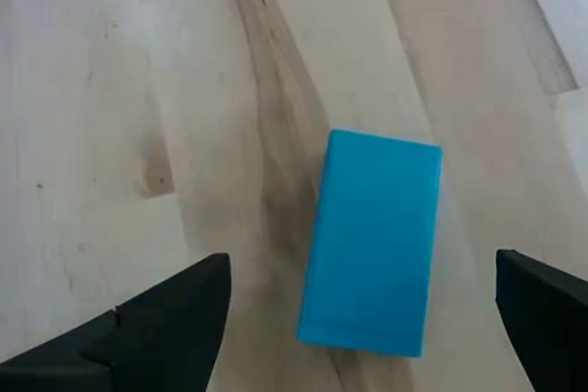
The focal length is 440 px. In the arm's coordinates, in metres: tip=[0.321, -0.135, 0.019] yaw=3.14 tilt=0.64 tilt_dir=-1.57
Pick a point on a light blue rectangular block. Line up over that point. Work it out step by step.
Light blue rectangular block: pixel (372, 242)
Going straight down, the gripper lands at: (368, 281)
Error right in the picture ≈ 0.001 m
Error up in the picture ≈ 0.012 m
Picture right, in the arm's axes = (cos(yaw), sin(yaw)) = (cos(3.14), sin(3.14)) = (-1.000, 0.002)
Picture up, in the arm's axes = (-sin(yaw), cos(yaw)) = (-0.002, -1.000)
Move = error right * picture right + error up * picture up = 0.001 * (-1.000, 0.002) + 0.012 * (-0.002, -1.000) = (-0.001, -0.012) m
Goal = tip + move = (0.321, -0.135) + (-0.001, -0.012) = (0.320, -0.147) m
Distance to move = sqrt((-0.001)^2 + (-0.012)^2) = 0.012 m
Lined up before the move (within 0.02 m)? 0.012 < 0.02, so yes
